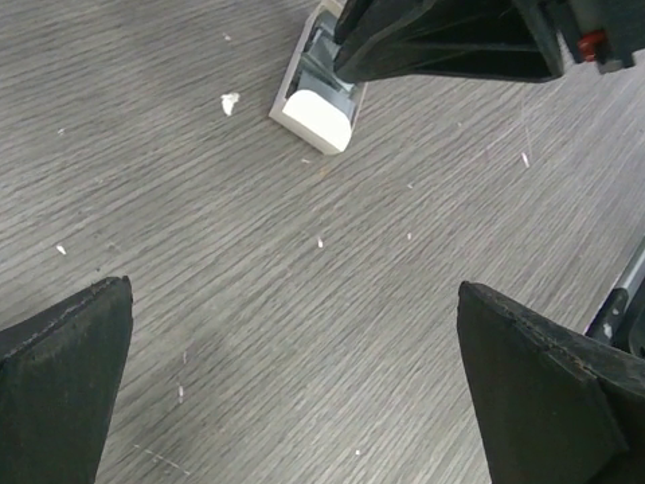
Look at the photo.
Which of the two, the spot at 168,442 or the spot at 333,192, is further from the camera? spot at 333,192
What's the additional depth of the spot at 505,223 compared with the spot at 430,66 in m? 0.095
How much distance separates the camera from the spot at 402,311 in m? 0.243
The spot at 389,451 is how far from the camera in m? 0.221
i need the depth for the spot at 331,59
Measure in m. 0.231
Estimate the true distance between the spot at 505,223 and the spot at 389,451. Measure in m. 0.137
